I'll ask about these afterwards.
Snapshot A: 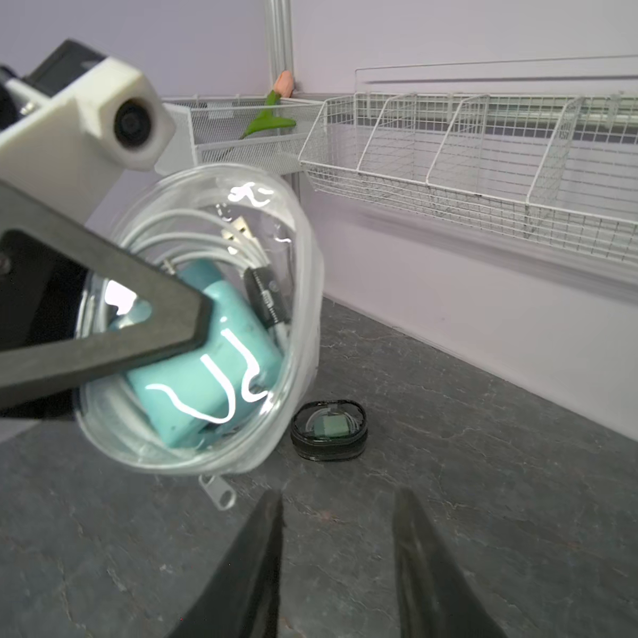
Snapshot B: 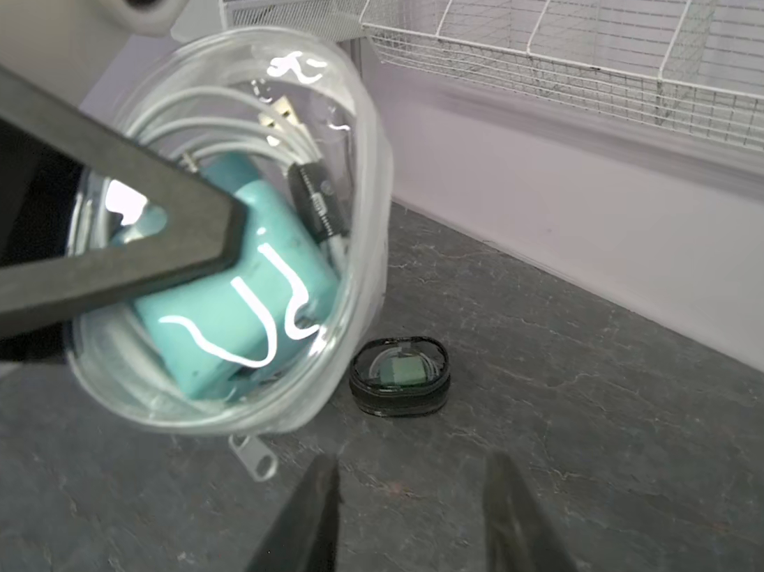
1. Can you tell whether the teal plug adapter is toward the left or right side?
left
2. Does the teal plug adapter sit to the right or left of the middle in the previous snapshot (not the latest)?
left
